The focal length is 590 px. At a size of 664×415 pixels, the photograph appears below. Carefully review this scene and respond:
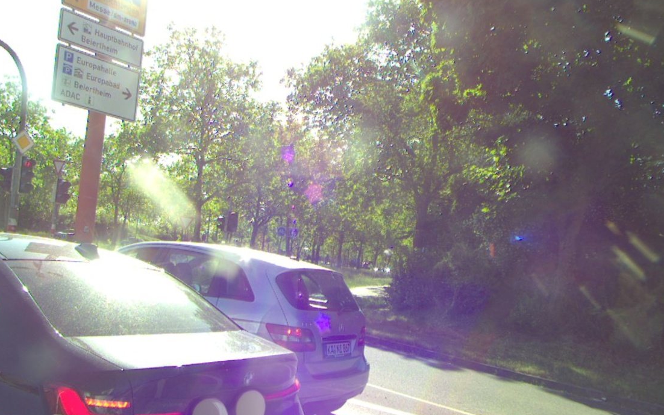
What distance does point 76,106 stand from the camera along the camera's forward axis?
41.7 ft

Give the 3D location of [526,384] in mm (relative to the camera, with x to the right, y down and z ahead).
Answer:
(3517, 3089, 10754)

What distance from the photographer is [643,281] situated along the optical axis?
13.9 metres

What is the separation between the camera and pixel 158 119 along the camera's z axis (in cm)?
3445

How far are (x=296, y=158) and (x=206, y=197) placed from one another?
27.0 feet

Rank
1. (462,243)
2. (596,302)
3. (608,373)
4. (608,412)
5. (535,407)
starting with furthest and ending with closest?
(462,243), (596,302), (608,373), (608,412), (535,407)

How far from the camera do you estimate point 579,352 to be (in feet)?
41.8

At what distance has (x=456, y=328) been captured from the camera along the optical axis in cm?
1511

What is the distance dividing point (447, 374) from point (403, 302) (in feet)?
26.1

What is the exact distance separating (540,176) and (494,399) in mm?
6639

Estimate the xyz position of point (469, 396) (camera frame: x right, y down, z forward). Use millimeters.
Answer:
(2015, 2673, 8666)

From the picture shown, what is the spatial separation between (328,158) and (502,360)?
19702 mm

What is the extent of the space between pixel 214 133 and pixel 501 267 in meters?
24.9

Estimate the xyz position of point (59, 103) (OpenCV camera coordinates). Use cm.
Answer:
(-575, -211, 1248)

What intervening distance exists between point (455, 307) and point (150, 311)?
1373 centimetres

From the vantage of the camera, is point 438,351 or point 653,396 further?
point 438,351

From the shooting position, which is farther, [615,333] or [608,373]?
[615,333]

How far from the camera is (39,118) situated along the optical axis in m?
39.2

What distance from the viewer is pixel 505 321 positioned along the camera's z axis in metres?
14.7

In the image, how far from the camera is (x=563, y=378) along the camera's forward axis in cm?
1064

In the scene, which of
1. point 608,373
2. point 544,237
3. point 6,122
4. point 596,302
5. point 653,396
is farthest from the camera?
point 6,122

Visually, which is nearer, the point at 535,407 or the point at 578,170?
the point at 535,407

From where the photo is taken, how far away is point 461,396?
8499mm
